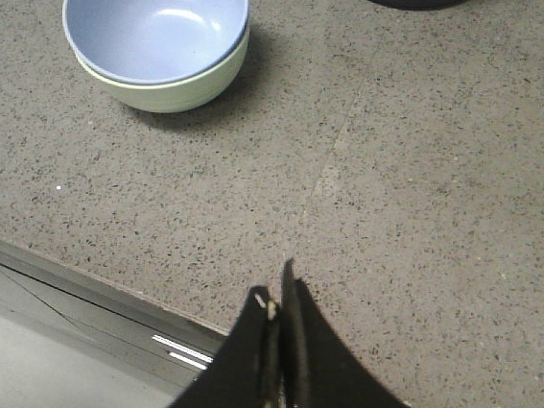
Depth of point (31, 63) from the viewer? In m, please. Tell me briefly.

Roughly 0.419 m from the viewpoint.

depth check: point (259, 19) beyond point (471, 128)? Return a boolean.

true

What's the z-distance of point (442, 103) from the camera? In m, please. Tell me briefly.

Roughly 0.372 m from the viewpoint.

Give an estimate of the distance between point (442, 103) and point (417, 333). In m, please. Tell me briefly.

Somewhere around 0.186 m.

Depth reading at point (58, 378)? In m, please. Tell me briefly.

Depth: 1.092 m.

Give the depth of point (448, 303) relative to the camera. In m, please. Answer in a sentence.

That's 0.290 m.

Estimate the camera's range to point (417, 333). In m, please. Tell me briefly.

Close to 0.281 m.

